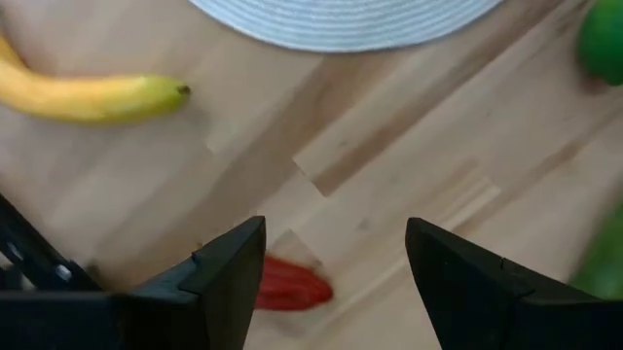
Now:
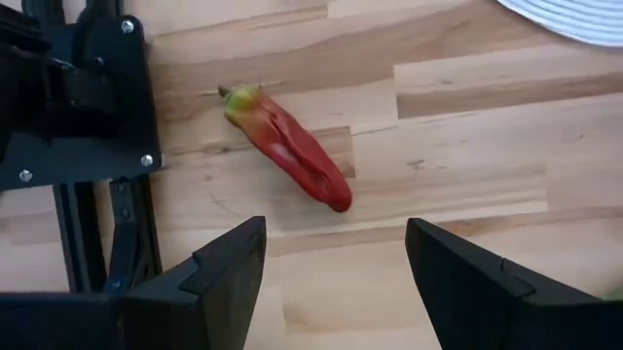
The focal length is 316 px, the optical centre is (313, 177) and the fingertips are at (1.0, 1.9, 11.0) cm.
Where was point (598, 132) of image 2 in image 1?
[500, 102]
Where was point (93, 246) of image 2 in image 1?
out of view
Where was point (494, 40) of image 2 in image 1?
[360, 84]
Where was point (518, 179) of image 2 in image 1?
[458, 182]
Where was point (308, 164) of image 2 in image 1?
[279, 294]
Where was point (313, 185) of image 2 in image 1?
[295, 303]
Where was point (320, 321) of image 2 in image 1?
out of view
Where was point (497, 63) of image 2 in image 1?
[376, 100]
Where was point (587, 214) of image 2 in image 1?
[535, 176]
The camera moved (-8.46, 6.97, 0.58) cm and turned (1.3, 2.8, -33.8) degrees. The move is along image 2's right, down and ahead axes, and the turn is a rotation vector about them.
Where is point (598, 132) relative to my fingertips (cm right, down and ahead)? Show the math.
In image 1: (500, 102)
Lens distortion: small
Corrected for the turn = (500, 102) rotated by (-1.3, -2.8, 33.8) degrees = (488, 220)
Parallax in x = 488 - 598 = -110 px
Pixels from centre = 488 - 313 = 175 px
Depth = (focal length * move right - pixels from centre * move ahead) / parallax = (316 * (-8.46) - 175 * 0.58) / (-110) = (-2673.36 - 101.5) / (-110) = -2774.86 / (-110) = 25.2 cm
Right of the camera: about 23.0 cm
Down from the camera: about -3.6 cm
From the fingertips = (right, down, depth) - fingertips = (23.0, -3.6, 25.2) - (1.0, 1.9, 11.0) = (22.0, -5.5, 14.2) cm
Between the fingers? no
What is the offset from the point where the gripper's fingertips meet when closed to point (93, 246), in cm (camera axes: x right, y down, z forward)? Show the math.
In image 1: out of view, so can't triangulate
Estimated depth: about 27.4 cm
Right of the camera: about -19.3 cm
Down from the camera: about 6.0 cm
From the fingertips = (right, down, depth) - fingertips = (-19.3, 6.0, 27.4) - (1.0, 1.9, 11.0) = (-20.3, 4.1, 16.4) cm
Between the fingers? no
